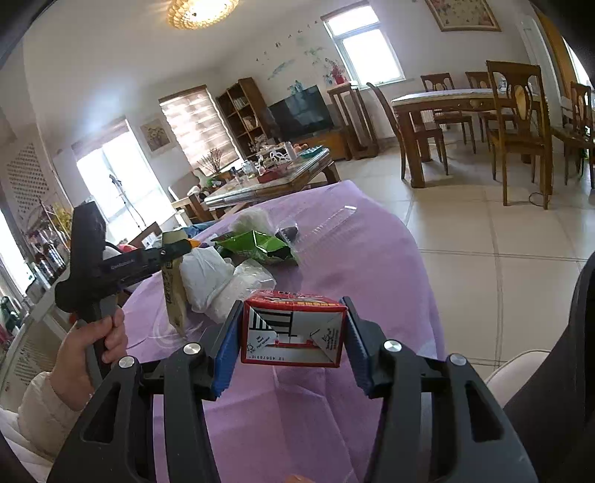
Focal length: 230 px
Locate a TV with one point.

(301, 112)

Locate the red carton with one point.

(294, 331)

